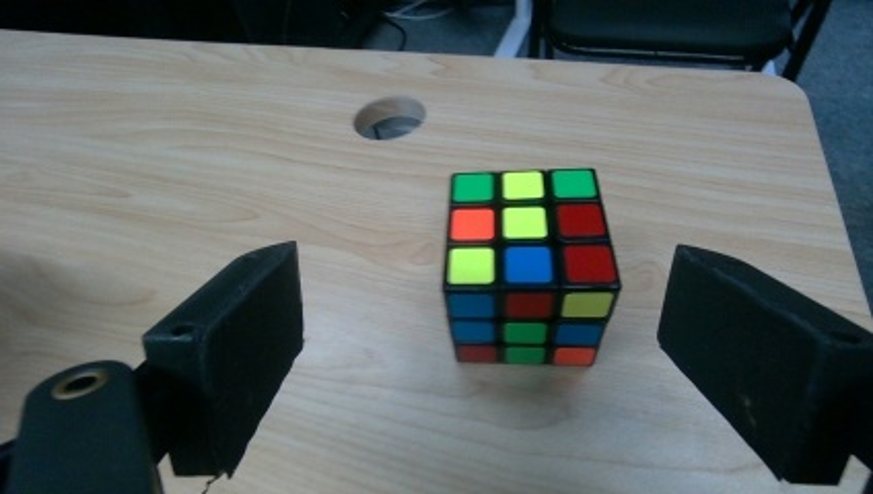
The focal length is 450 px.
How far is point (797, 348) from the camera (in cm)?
6.6
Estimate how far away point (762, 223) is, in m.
0.212
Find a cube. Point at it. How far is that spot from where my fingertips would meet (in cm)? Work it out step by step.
Where the fingertips would meet: pixel (471, 272), depth ~ 11.2 cm
Cube: pixel (530, 268), depth ~ 14.3 cm
Forward = object depth - fingertip depth = 14.3 - 11.2 = 3.1 cm
Right of the fingertips ~ 2.1 cm
Down from the fingertips ~ 0.1 cm
Distance = sqrt(forward**2 + right**2 + down**2) = sqrt(3.1**2 + 2.1**2 + 0.1**2) = 3.7 cm
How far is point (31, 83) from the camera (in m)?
0.407
